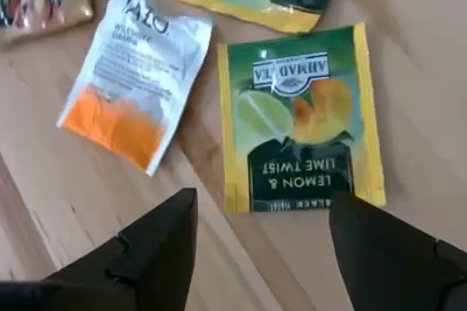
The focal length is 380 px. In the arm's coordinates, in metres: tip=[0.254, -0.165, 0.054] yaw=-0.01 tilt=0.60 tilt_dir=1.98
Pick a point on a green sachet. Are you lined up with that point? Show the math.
Green sachet: at (301, 118)
Spot straight below the gripper: (293, 212)
Gap right in the picture ~ 0.005 m
Gap up in the picture ~ 0.039 m
Picture right, in the arm's axes = (cos(yaw), sin(yaw)) = (cos(-0.01), sin(-0.01)) = (1.000, -0.010)
Picture up, in the arm's axes = (-sin(yaw), cos(yaw)) = (0.010, 1.000)
Move = gap right * picture right + gap up * picture up = 0.005 * (1.000, -0.010) + 0.039 * (0.010, 1.000) = (0.005, 0.039) m
Target = tip + move = (0.254, -0.165) + (0.005, 0.039) = (0.259, -0.126) m
Distance to move = sqrt(0.005**2 + 0.039**2) = 0.039 m
Lined up (within 0.02 m)? 0.039 >= 0.02, so no
